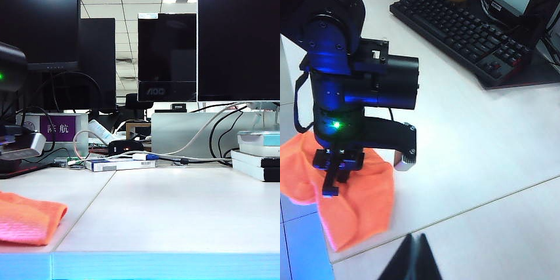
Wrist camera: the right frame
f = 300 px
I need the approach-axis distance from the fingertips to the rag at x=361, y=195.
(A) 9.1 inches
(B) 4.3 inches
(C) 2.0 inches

A

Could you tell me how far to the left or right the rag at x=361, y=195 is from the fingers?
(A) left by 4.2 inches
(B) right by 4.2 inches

A

